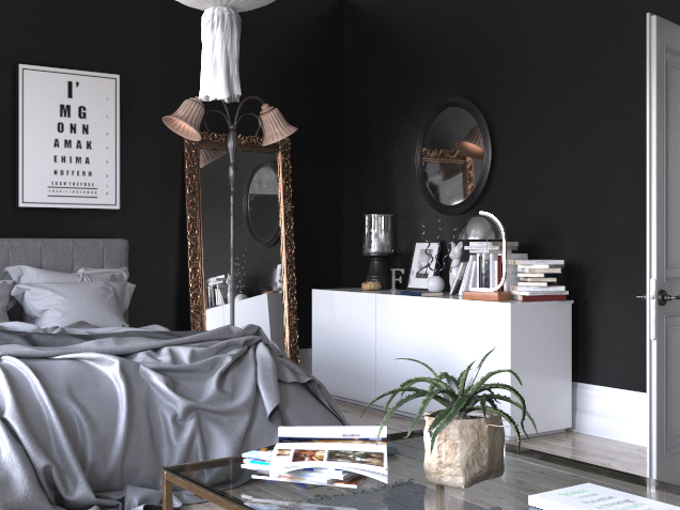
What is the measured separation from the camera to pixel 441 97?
24.6 feet

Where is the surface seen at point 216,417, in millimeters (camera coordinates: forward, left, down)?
(4903, 628, 830)

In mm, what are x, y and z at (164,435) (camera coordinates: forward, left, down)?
(4780, 870, 897)

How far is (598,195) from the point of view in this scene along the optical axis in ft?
20.1

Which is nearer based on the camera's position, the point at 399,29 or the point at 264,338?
the point at 264,338

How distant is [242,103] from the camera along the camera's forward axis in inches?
291

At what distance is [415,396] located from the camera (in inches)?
103

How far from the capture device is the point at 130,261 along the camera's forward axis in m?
7.63

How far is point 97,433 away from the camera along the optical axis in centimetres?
457

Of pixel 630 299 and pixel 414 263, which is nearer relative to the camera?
pixel 630 299

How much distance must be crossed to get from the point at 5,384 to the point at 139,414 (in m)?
0.64

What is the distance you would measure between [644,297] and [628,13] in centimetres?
221

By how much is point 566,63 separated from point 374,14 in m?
2.41

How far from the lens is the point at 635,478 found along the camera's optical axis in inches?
107

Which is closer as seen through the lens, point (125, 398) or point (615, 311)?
point (125, 398)

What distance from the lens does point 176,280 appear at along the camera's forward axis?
7.84m

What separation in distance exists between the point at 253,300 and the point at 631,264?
337 cm

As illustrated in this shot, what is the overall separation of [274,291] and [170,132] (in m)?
1.59

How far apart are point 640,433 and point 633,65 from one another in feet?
7.57

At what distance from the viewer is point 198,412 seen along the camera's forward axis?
4864 mm

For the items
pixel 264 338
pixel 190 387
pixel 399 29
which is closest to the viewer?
pixel 190 387

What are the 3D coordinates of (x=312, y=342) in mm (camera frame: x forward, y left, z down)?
(7908, 224, 727)

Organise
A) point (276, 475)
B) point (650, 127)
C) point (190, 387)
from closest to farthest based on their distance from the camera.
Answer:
point (276, 475)
point (650, 127)
point (190, 387)
